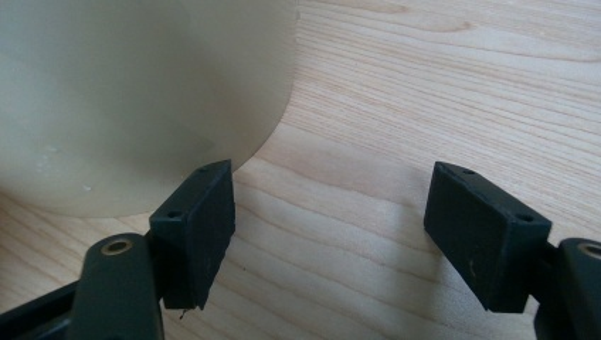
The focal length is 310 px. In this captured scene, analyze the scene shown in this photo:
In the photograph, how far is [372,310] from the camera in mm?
93

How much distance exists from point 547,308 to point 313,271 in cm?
5.9

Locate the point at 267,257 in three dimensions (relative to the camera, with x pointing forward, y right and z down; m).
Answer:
(0.101, -0.011, 0.029)

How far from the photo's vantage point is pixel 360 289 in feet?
0.315

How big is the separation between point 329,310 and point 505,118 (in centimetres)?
10.5

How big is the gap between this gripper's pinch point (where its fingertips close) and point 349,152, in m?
0.019

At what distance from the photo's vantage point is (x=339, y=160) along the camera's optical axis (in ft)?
0.389

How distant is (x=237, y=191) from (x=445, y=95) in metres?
0.097

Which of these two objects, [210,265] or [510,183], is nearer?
[210,265]

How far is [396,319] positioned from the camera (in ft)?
0.301

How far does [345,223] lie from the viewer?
0.349 feet

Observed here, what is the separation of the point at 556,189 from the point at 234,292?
0.390 feet

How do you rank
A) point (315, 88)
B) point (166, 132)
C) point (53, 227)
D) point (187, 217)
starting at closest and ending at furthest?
point (187, 217) → point (166, 132) → point (53, 227) → point (315, 88)

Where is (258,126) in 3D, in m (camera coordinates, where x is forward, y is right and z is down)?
(0.113, -0.015, -0.016)

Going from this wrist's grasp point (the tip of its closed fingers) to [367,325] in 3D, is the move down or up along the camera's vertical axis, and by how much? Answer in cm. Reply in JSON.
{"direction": "down", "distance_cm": 4.0}

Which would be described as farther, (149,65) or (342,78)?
(342,78)

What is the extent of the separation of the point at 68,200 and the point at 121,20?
0.201ft

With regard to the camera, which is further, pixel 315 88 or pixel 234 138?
pixel 315 88

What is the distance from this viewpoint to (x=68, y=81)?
2.34 inches

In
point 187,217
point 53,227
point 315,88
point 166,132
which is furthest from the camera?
point 315,88

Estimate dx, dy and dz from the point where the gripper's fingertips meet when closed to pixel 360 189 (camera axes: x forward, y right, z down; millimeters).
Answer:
(0, 13, 1)

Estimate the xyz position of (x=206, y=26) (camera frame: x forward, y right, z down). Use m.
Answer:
(0.074, -0.023, -0.035)

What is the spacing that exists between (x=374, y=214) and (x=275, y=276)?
0.040 meters

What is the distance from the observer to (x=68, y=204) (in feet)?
0.311

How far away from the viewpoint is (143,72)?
0.068m

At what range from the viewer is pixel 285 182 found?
0.375 feet

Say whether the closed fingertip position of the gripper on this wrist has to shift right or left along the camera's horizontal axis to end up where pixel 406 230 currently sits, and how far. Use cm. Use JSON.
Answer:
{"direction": "right", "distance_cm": 2.7}
